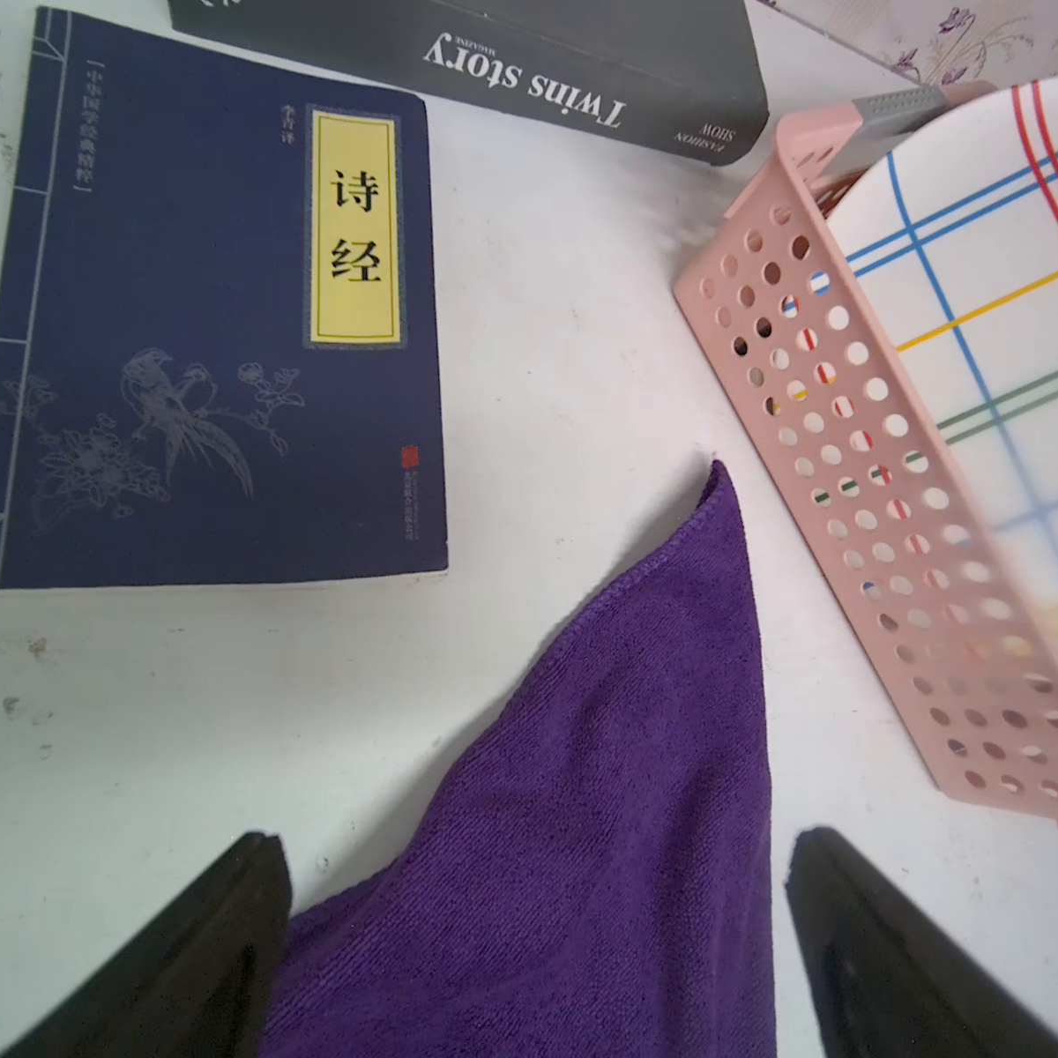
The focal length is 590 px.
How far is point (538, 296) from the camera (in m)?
0.26
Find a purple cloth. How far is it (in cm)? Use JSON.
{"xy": [563, 923], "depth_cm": 19.0}
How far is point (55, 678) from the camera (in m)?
0.16
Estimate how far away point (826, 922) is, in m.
0.08
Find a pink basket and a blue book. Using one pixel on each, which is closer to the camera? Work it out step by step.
Pink basket: at (1016, 736), depth ≈ 23.8 cm
Blue book: at (211, 424), depth ≈ 18.7 cm
Compare the depths: 18.7 < 23.8
Answer: blue book
